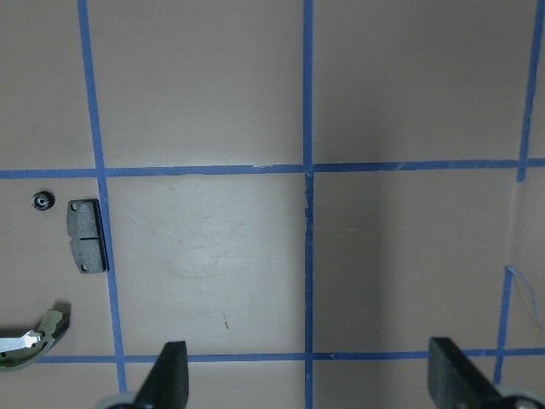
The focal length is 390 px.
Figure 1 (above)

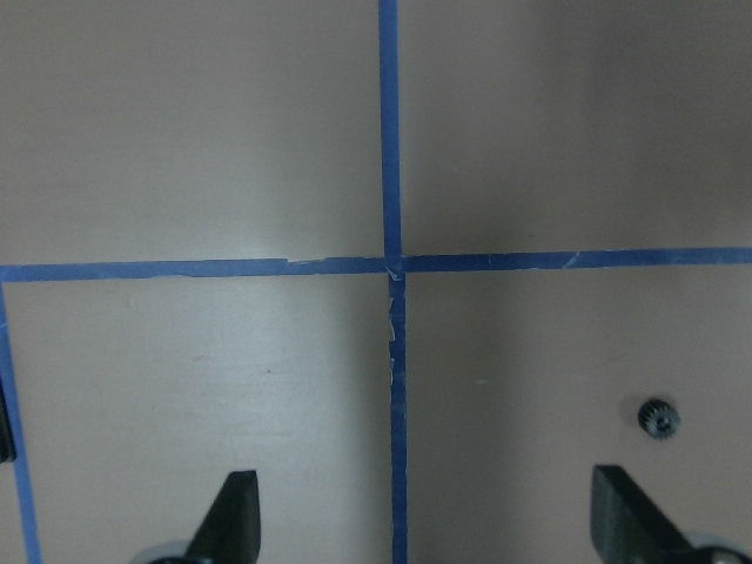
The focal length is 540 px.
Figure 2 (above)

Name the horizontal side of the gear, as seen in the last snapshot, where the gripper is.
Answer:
Left
